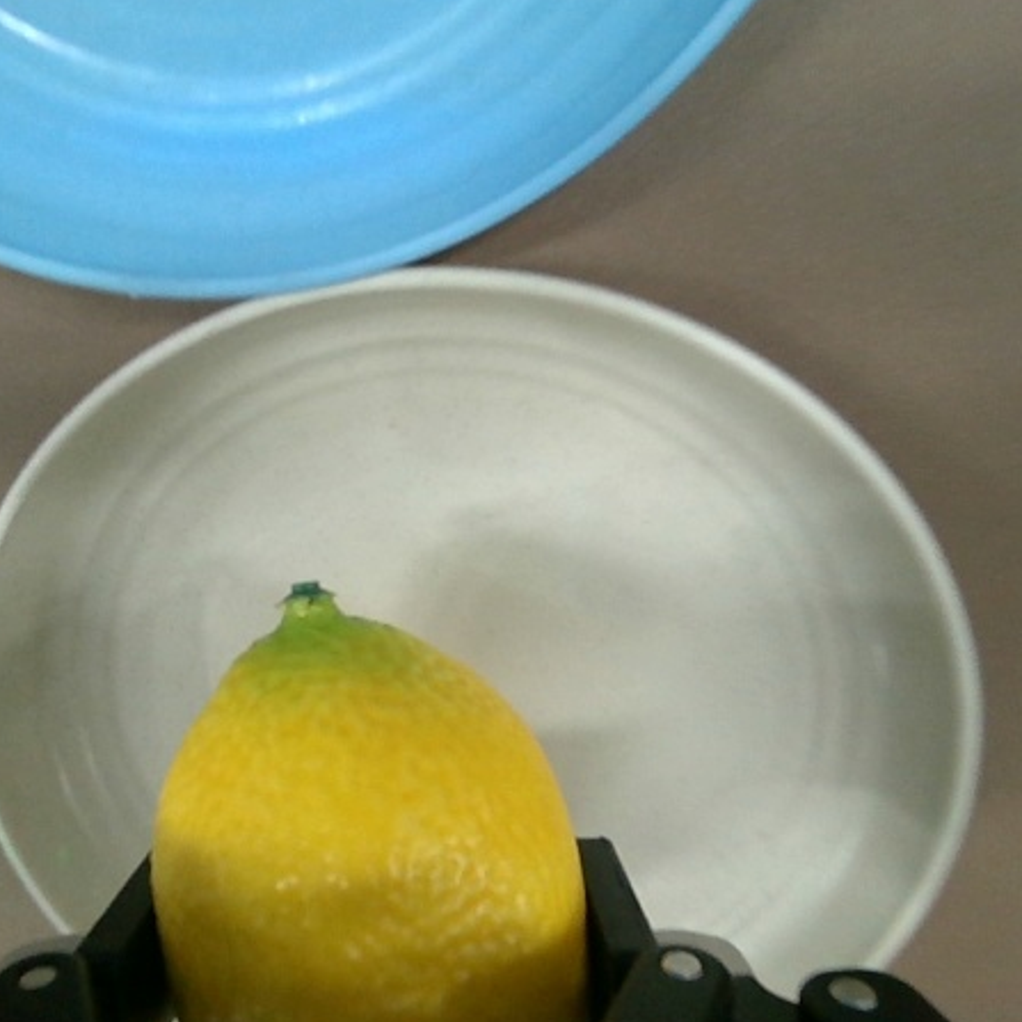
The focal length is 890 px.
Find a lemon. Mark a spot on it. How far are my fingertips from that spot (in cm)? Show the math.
Where the fingertips would meet: pixel (386, 867), depth ≈ 16.4 cm
Lemon: pixel (371, 897), depth ≈ 11.3 cm
Ahead = object depth − fingertip depth = 11.3 − 16.4 = -5.1 cm
Right of the fingertips ≈ 0.1 cm
Down from the fingertips ≈ -1.5 cm
Straight-line distance = √(ahead² + right² + down²) = √((-5.1)² + 0.1² + (-1.5)²) = 5.3 cm
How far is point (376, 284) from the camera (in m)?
0.160
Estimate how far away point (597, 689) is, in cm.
20.8
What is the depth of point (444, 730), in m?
0.128
